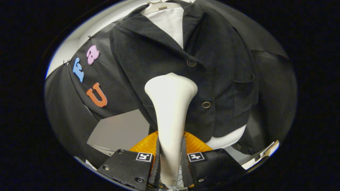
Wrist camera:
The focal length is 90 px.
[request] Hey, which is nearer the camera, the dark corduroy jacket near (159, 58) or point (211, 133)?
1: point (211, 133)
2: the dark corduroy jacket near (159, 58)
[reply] 2
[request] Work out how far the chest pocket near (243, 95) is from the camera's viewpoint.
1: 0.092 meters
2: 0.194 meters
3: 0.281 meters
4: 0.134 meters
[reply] 2
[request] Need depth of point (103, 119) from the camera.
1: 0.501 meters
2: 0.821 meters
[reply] 1
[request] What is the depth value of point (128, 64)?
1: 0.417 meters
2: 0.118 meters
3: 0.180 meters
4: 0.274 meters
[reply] 3
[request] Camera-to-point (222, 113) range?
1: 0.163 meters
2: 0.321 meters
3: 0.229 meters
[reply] 3
